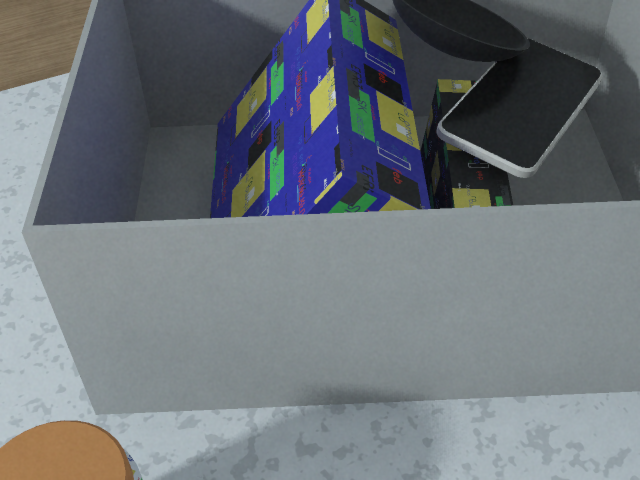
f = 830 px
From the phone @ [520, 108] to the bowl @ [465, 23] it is 4 in.
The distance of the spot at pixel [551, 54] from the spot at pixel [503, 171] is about 5 in.
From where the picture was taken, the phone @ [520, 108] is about 22 in away.
